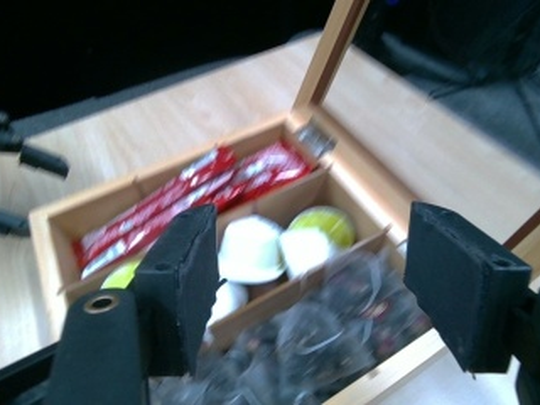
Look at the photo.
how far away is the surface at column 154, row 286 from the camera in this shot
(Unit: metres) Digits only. 0.070
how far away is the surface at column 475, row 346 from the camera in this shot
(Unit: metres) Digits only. 0.072
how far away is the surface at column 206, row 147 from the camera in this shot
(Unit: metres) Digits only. 0.310
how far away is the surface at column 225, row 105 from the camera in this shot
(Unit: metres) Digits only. 0.464
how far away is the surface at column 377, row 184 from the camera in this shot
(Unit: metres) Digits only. 0.268
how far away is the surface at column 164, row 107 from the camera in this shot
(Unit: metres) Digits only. 0.469
